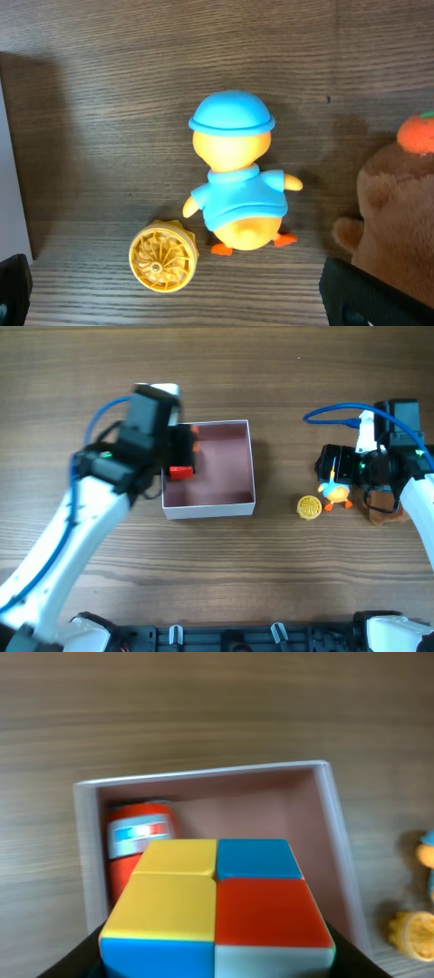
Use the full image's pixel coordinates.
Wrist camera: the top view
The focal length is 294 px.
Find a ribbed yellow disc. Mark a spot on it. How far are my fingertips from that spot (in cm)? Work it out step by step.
Where the fingertips would meet: at (177, 270), depth ~ 9.5 cm
Ribbed yellow disc: at (161, 258), depth ~ 21.3 cm
Ahead = object depth - fingertip depth = 21.3 - 9.5 = 11.8 cm
Right of the fingertips ~ -1.2 cm
Down from the fingertips ~ 3.5 cm
Total distance = sqrt(ahead**2 + right**2 + down**2) = sqrt(11.8**2 + (-1.2)**2 + 3.5**2) = 12.4 cm
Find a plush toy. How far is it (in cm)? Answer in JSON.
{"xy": [421, 217], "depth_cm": 14.1}
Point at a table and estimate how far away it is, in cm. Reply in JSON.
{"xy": [117, 90], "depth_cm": 23.3}
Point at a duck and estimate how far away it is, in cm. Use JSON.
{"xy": [240, 172], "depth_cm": 18.5}
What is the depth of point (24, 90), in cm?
24.9
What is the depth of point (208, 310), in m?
0.23
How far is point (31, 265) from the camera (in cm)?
26.4
